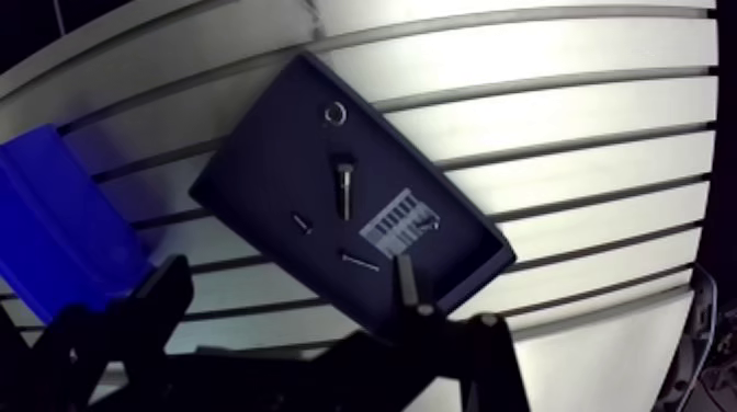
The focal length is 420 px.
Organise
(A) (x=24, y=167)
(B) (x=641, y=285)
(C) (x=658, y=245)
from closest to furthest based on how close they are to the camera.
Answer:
1. (A) (x=24, y=167)
2. (C) (x=658, y=245)
3. (B) (x=641, y=285)

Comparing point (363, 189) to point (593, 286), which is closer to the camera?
point (363, 189)

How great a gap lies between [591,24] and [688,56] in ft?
0.329

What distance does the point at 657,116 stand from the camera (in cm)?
27.2

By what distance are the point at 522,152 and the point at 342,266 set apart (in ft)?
0.535

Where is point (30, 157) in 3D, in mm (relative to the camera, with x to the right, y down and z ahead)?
(-254, -46, 243)

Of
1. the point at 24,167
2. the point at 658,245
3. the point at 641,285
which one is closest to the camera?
the point at 24,167

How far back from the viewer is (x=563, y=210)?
0.312m

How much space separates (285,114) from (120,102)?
0.139m

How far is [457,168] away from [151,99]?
235mm

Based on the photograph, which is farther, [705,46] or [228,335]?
[228,335]

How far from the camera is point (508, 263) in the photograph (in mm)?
297

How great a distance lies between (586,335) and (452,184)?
227 millimetres

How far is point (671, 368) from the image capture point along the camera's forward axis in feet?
1.303

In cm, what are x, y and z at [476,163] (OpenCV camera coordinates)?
(8.2, -3.9, 29.9)

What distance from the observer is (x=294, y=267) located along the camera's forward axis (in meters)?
0.312

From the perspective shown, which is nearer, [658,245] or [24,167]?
[24,167]

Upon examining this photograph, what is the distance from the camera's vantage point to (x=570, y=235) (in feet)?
1.052

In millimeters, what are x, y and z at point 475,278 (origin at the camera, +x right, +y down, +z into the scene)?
(84, 46, 307)

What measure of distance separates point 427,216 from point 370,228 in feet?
0.141

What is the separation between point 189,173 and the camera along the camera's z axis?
301 millimetres

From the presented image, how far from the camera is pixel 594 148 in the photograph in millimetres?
287

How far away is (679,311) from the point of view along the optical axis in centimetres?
34.4
